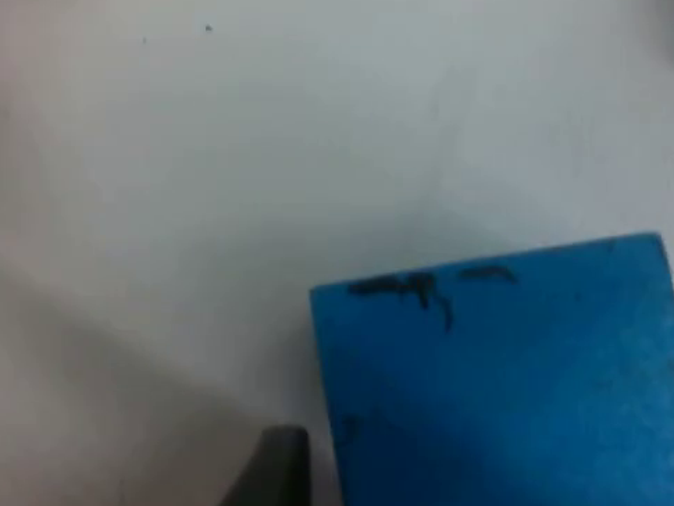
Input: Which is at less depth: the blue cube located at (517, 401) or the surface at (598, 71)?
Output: Pretty sure it's the blue cube located at (517, 401).
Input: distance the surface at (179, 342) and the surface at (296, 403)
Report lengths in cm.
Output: It comes to 2.5 centimeters.
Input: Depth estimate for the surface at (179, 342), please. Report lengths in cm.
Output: It's 16.5 centimeters away.
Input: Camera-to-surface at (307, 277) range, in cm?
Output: Close to 16.5 centimeters.
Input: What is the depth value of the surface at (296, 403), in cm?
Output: Estimated at 16.3 centimeters.
